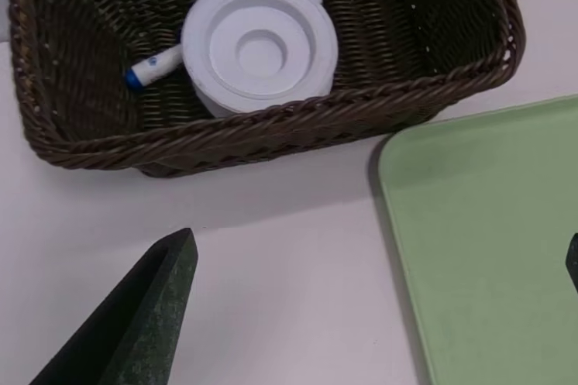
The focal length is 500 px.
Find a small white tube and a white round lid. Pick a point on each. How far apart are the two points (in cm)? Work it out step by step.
Small white tube: pixel (153, 64), depth ≈ 37.6 cm
White round lid: pixel (257, 46), depth ≈ 35.8 cm
Difference in the image plane ≈ 8.2 cm
Depth difference = 37.6 − 35.8 = 1.8 cm
Total distance = √(difference in the image plane² + depth difference²) = √(8.2² + 1.8²) = 8.4 cm
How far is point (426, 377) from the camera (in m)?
0.332
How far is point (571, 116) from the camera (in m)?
0.386
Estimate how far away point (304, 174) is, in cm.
38.0
